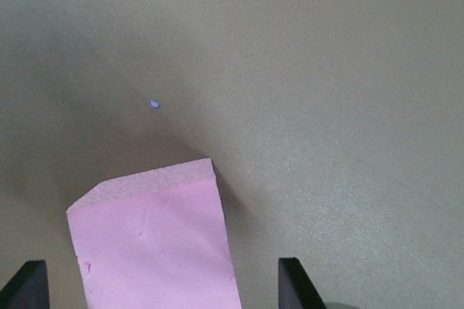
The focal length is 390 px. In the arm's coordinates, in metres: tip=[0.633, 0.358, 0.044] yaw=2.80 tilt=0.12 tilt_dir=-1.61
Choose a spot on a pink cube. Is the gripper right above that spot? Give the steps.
Pink cube: at (157, 275)
Where the gripper would land: (164, 263)
Gap right in the picture ≈ -0.001 m
Gap up in the picture ≈ 0.001 m
Picture right, in the arm's axes = (cos(yaw), sin(yaw)) = (cos(2.80), sin(2.80)) = (-0.942, 0.335)
Picture up, in the arm's axes = (-sin(yaw), cos(yaw)) = (-0.335, -0.942)
Move = gap right × picture right + gap up × picture up = -0.001 × (-0.942, 0.335) + 0.001 × (-0.335, -0.942) = (0.001, -0.001) m
Target = tip + move = (0.633, 0.358) + (0.001, -0.001) = (0.634, 0.357) m
Distance to move = √(0.001² + (-0.001)²) = 0.001 m
Lined up (within 0.02 m)? 0.001 < 0.02, so yes
